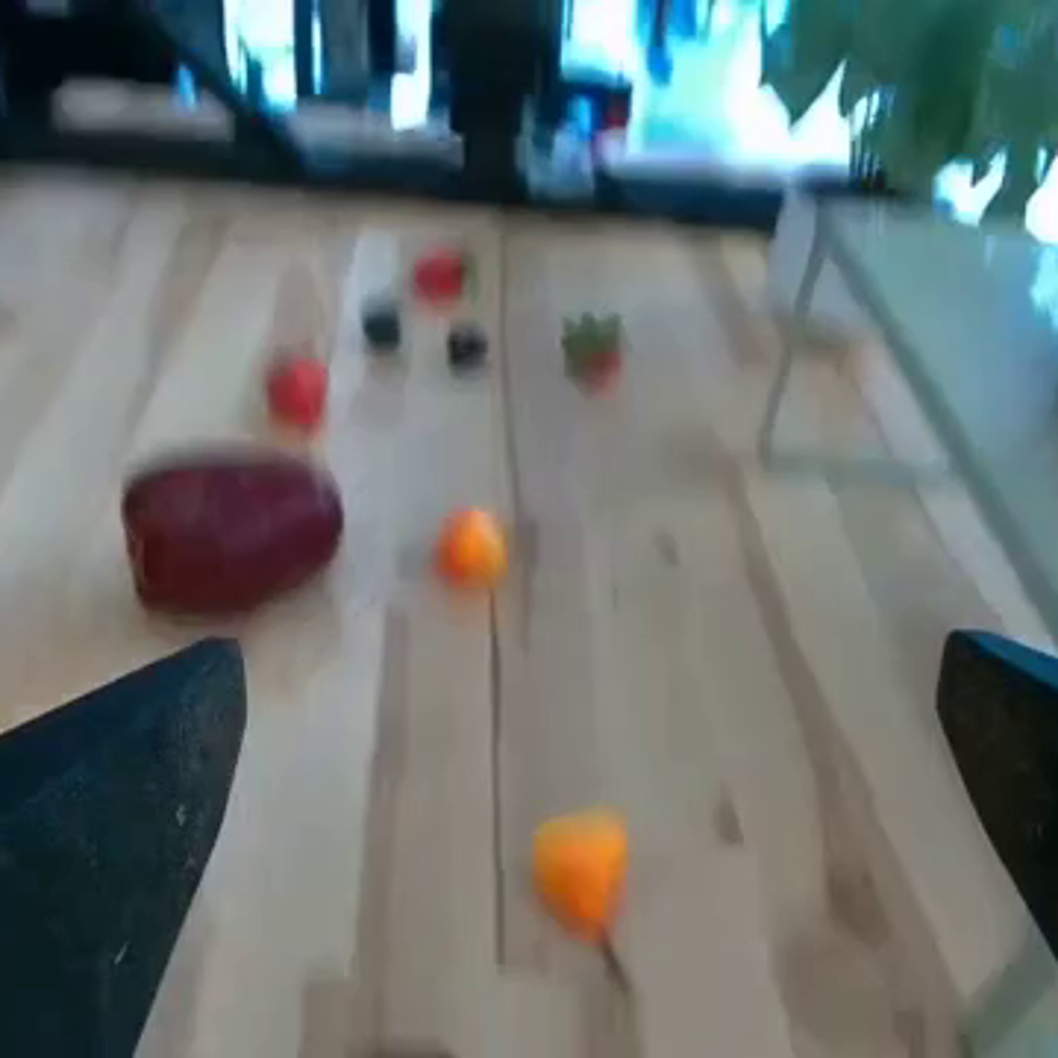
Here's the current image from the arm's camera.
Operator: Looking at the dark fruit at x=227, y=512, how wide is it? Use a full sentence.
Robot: The physical width of the dark fruit at x=227, y=512 comes out to 8.1 centimetres.
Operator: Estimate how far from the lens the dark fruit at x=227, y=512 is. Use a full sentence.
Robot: The dark fruit at x=227, y=512 appears at a camera distance of 35.5 centimetres.
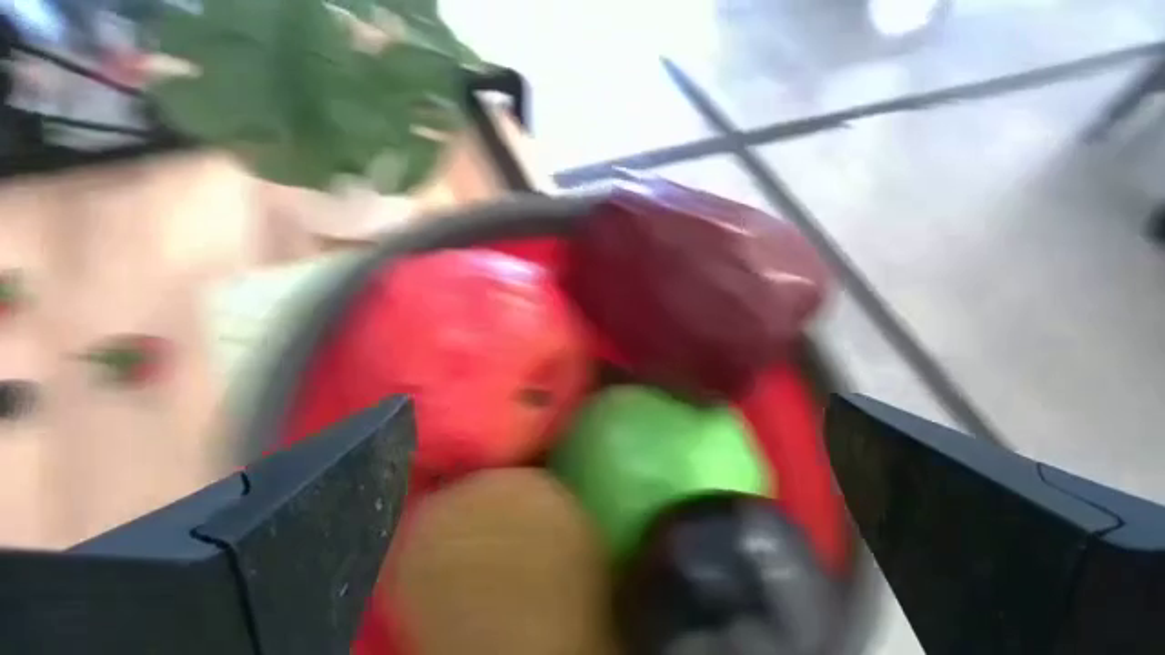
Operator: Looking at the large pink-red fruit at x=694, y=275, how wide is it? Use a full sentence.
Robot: The physical width of the large pink-red fruit at x=694, y=275 comes out to 7.5 centimetres.
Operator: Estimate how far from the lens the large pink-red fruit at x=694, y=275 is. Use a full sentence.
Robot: The large pink-red fruit at x=694, y=275 appears at a camera distance of 17.1 centimetres.
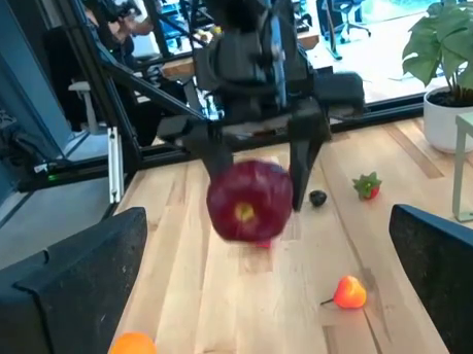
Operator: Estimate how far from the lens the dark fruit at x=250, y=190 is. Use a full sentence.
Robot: The dark fruit at x=250, y=190 appears at a camera distance of 23.1 centimetres.
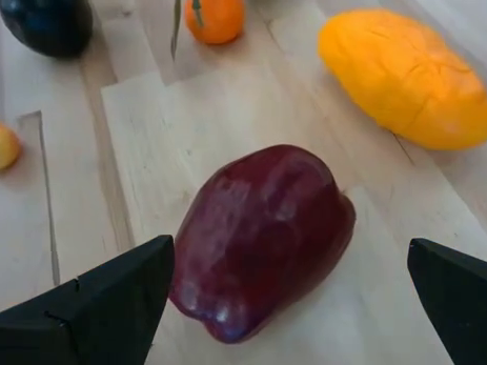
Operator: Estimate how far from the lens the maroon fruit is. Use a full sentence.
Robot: The maroon fruit appears at a camera distance of 12.7 centimetres.
